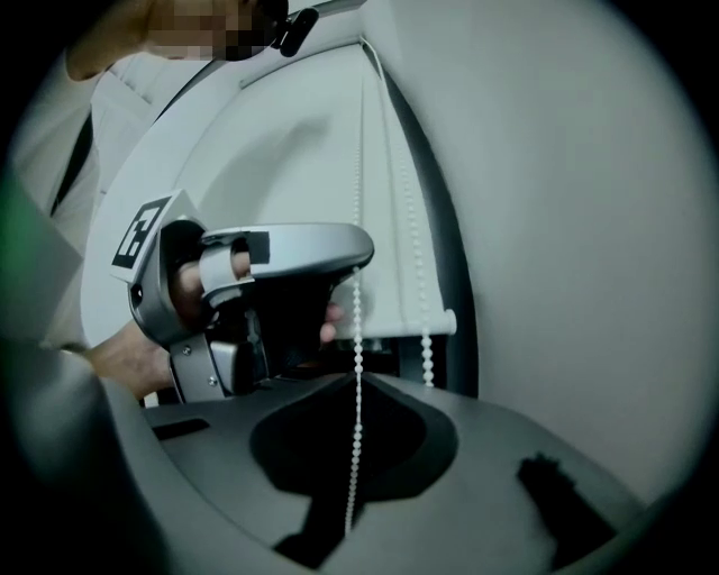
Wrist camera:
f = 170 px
(1) does point column 364, row 251 exceed 0.2 m in distance from the camera
Write 1 for yes and 0 for no.
Solution: 0
